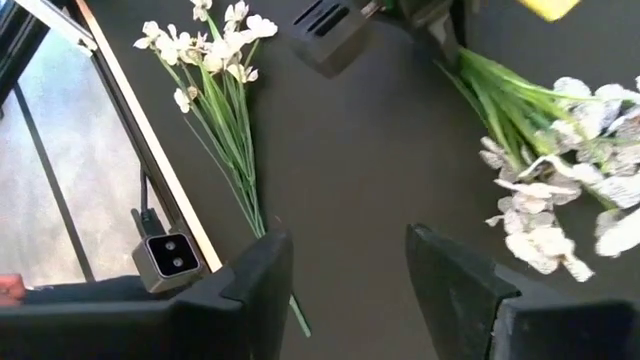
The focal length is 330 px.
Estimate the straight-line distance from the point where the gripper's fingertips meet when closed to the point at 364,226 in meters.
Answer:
0.159

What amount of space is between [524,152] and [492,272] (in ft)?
0.543

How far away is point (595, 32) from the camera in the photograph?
20.9cm

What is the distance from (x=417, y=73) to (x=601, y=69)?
0.116m

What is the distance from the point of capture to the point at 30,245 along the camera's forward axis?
192.3 cm

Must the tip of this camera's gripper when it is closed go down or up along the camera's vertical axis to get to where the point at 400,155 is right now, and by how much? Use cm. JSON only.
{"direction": "up", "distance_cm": 3.9}

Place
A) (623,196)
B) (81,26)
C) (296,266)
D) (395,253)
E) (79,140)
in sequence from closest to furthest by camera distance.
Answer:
1. (623,196)
2. (395,253)
3. (296,266)
4. (81,26)
5. (79,140)

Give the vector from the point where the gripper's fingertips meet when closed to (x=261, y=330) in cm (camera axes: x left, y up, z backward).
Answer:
(2.4, -1.2, 4.4)

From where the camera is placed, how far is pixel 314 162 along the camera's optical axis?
28.8 centimetres

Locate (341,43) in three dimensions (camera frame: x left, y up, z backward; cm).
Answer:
(-0.8, 7.0, -16.5)

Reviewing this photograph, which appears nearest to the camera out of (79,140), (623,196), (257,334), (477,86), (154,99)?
(257,334)

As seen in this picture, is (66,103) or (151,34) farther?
(66,103)

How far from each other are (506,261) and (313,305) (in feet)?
0.515

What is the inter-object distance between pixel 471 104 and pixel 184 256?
28.9 centimetres

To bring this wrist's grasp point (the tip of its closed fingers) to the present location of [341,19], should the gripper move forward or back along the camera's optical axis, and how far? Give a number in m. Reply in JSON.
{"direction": "forward", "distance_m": 0.063}

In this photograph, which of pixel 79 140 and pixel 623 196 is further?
pixel 79 140

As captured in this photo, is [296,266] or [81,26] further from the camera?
[81,26]

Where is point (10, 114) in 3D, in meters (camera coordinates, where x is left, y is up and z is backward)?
(2.055, 0.432, -2.089)

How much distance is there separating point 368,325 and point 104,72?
0.446 metres

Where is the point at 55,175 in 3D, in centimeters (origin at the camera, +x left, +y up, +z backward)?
(156.6, 3.2, -185.3)

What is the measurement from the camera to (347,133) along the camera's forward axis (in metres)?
0.276

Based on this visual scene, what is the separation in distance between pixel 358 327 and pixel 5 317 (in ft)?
0.853

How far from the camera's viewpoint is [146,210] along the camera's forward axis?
33.4cm

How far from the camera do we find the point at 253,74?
30.0cm

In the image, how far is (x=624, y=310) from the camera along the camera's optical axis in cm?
3.9

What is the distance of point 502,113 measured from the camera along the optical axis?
0.689 feet

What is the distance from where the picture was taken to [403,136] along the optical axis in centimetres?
25.7
